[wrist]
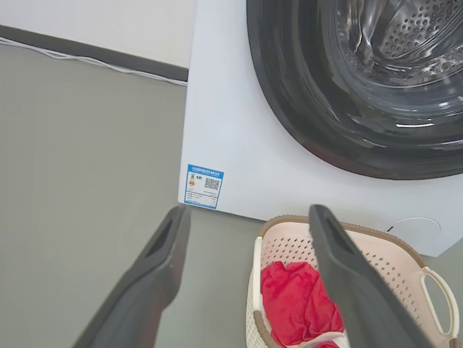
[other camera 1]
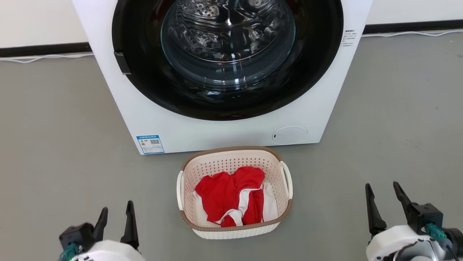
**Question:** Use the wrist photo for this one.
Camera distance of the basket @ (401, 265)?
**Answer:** Approx. 0.513 metres.

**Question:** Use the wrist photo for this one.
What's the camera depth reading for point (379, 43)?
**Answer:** Approx. 0.430 metres.

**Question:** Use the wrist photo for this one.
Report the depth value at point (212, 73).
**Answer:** Approx. 0.479 metres.

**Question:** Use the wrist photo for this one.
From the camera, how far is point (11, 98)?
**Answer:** Approx. 0.808 metres.

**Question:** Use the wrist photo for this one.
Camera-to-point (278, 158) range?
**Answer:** Approx. 0.554 metres.

